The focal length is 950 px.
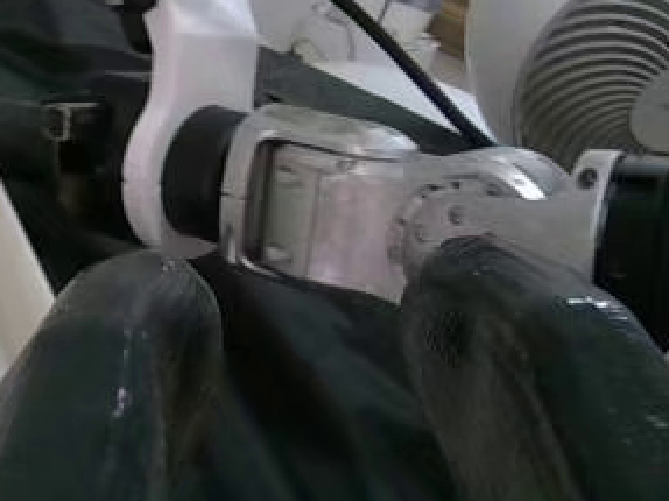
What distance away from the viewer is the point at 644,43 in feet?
1.435

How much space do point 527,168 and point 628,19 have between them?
0.535ft

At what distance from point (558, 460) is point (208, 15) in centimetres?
29.8

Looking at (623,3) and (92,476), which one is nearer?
(92,476)

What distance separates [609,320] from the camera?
7.6cm

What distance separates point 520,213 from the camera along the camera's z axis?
0.958ft

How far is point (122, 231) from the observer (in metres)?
0.360

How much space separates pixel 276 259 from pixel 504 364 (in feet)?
0.824

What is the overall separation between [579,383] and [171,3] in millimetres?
290

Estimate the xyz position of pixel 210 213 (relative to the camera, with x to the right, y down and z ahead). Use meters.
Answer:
(-0.044, -0.013, 0.333)

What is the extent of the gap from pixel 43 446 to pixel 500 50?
416 mm

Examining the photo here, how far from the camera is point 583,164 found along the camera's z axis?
299mm

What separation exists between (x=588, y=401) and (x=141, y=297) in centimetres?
3.7

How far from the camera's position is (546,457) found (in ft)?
0.225

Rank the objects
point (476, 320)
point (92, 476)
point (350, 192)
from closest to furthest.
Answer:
point (92, 476) → point (476, 320) → point (350, 192)

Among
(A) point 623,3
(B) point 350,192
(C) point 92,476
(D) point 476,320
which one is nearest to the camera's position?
(C) point 92,476

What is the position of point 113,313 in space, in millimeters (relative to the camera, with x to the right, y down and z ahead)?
(-18, 5, 77)

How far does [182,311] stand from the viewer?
0.282ft

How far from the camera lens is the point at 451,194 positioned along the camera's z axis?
0.301m

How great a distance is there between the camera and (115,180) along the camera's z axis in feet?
1.143

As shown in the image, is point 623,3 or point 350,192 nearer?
point 350,192

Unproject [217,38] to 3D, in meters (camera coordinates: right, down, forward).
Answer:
(-0.043, -0.078, 0.342)
